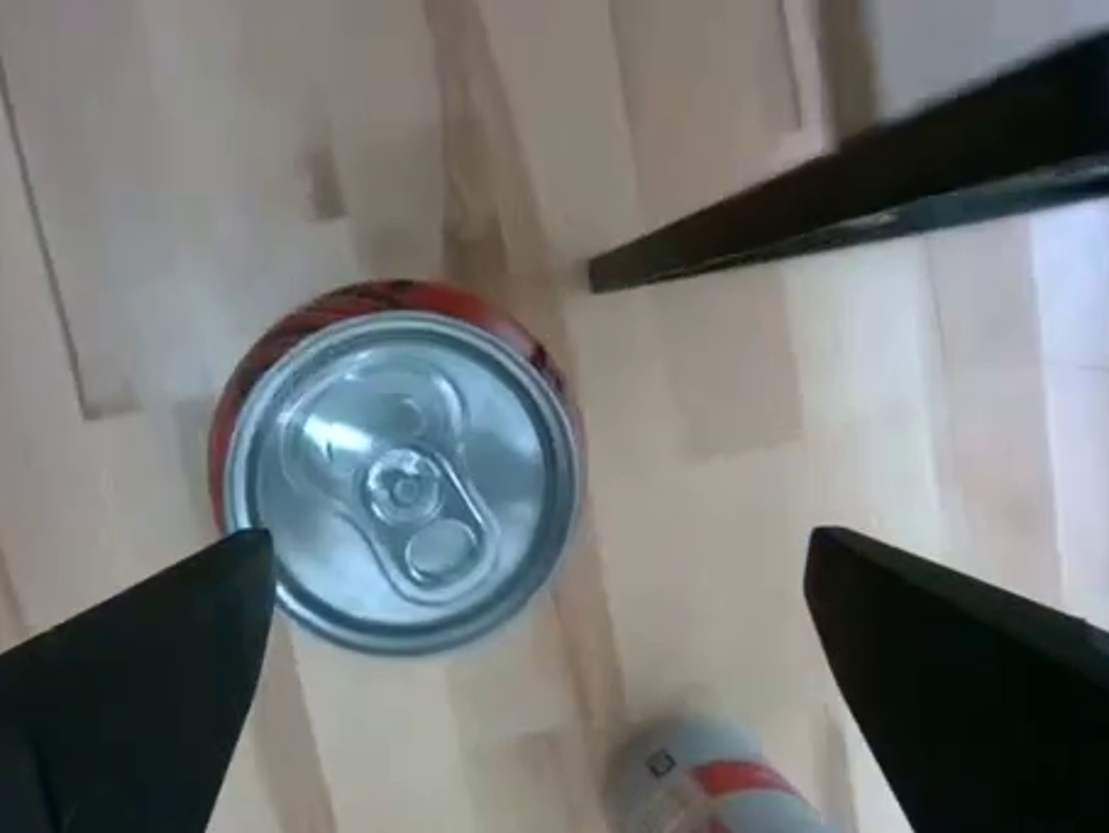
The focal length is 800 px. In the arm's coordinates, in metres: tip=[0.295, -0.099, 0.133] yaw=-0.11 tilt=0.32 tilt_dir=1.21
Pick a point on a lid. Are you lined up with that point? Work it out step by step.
Lid: pixel (404, 462)
Where the gripper would land: (541, 545)
Gap right in the picture ≈ -0.022 m
Gap up in the picture ≈ 0.014 m
Picture right, in the arm's axes = (cos(yaw), sin(yaw)) = (cos(-0.11), sin(-0.11)) = (0.994, -0.110)
Picture up, in the arm's axes = (-sin(yaw), cos(yaw)) = (0.110, 0.994)
Move = gap right × picture right + gap up × picture up = -0.022 × (0.994, -0.110) + 0.014 × (0.110, 0.994) = (-0.020, 0.016) m
New position = tip + move = (0.295, -0.099) + (-0.020, 0.016) = (0.275, -0.083) m
Distance to move = √((-0.020)² + 0.016²) = 0.026 m
Lined up (within 0.02 m)? 0.026 ≥ 0.02, so no
